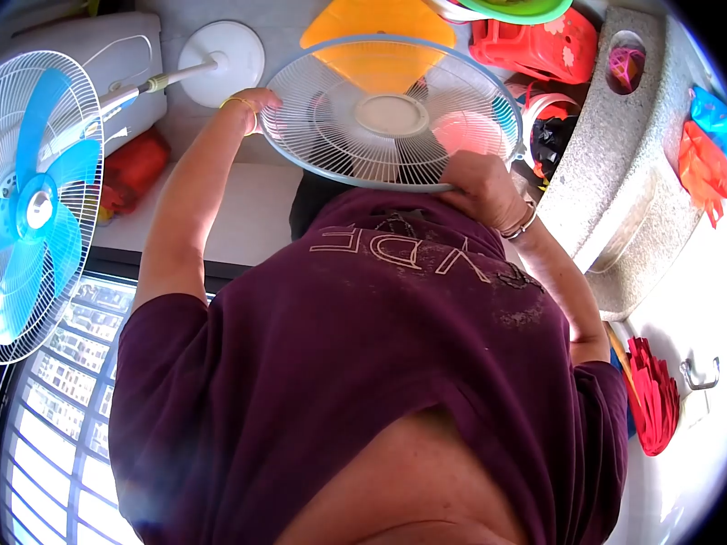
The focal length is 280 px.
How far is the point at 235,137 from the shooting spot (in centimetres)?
31.8

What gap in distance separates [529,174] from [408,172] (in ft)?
2.520

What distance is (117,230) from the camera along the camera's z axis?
71.1cm

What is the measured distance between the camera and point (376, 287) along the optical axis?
16.8 cm

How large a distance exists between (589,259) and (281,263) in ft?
2.050

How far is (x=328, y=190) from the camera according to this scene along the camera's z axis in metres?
0.490

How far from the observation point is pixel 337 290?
0.540ft

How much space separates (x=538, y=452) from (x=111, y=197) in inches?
43.16

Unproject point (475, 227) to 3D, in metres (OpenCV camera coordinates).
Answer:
(0.130, -0.052, 0.305)

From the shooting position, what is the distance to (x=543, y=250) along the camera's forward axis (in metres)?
0.302

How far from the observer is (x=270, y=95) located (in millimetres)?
358

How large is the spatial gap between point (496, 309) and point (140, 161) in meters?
1.213

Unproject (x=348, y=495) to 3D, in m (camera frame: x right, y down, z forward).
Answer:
(-0.004, 0.107, 0.104)

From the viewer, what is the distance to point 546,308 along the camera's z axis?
6.67 inches

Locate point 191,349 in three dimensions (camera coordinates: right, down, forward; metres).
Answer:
(-0.111, 0.050, 0.153)

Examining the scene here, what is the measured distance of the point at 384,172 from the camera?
1.248 feet
